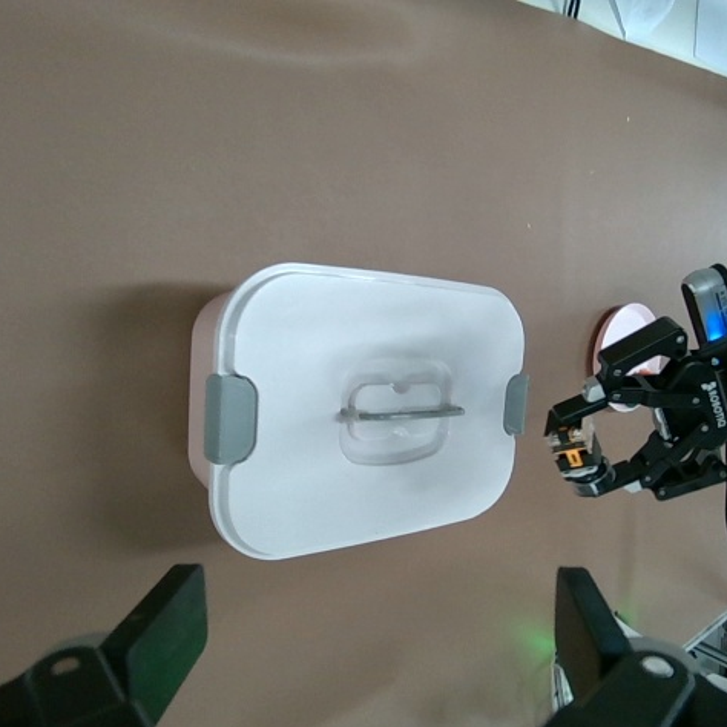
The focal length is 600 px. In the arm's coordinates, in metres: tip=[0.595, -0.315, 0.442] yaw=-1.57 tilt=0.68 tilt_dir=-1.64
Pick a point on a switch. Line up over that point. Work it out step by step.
Switch: pixel (578, 454)
Going straight down, the gripper lands at: (83, 400)
Error right in the image ≈ 0.307 m
Error up in the image ≈ -0.047 m
Image right, in the arm's axes = (cos(yaw), sin(yaw)) = (cos(-1.57), sin(-1.57)) = (0.001, -1.000)
Image up, in the arm's axes = (-sin(yaw), cos(yaw)) = (1.000, 0.001)
Move = error right × image right + error up × image up = 0.307 × (0.001, -1.000) + (-0.047) × (1.000, 0.001) = (-0.047, -0.307) m
Target = tip + move = (0.595, -0.315) + (-0.047, -0.307) = (0.548, -0.622) m
Distance to move = √((-0.047)² + (-0.307)²) = 0.311 m
Lined up to begin with (within 0.02 m)? 0.311 ≥ 0.02, so no
